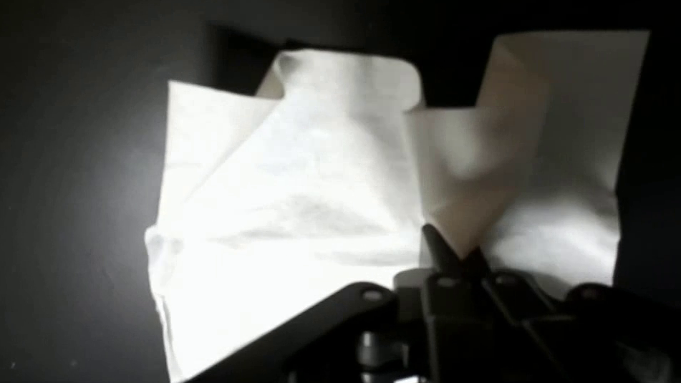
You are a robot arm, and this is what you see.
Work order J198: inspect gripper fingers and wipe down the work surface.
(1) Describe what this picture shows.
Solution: A black gripper reaches toward a creased, partly folded white sheet that looks like cloth or tissue, lying on a dark surface.
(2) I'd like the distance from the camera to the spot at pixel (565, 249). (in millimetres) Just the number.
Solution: 168
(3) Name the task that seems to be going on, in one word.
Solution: Folding
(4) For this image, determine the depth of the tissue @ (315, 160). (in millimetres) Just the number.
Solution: 161
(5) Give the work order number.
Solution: J198
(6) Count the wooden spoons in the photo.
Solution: There are no wooden spoons in the photo.
